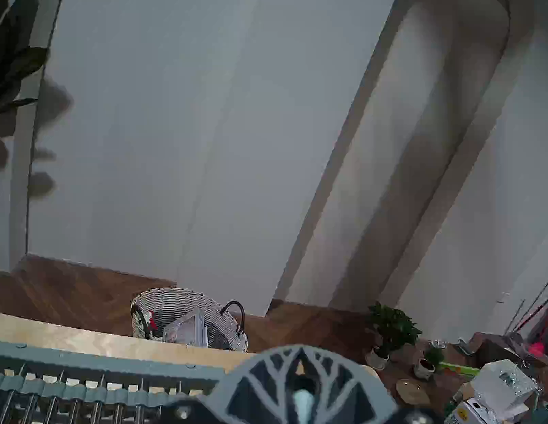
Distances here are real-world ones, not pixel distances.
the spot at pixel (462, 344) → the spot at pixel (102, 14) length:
2.84 metres
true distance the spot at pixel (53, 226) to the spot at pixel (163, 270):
0.59 metres
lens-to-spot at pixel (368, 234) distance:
1.95 metres
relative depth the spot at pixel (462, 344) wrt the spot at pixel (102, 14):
0.82 metres
